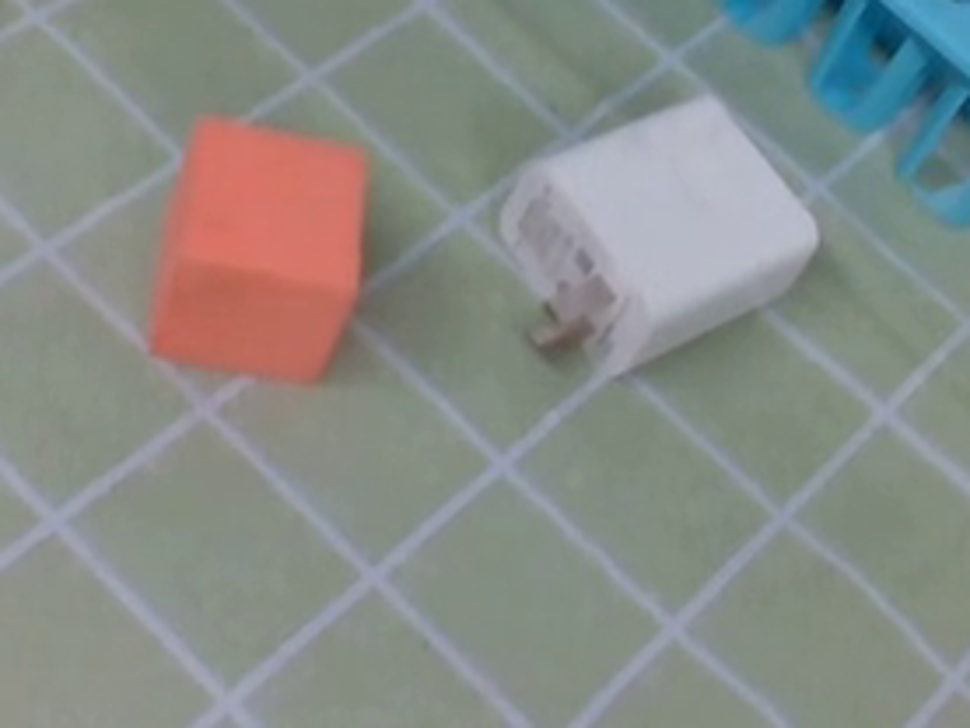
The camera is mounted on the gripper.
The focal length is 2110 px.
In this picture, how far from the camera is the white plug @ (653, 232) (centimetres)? 46.6 cm
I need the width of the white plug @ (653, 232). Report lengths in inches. 2.4 in
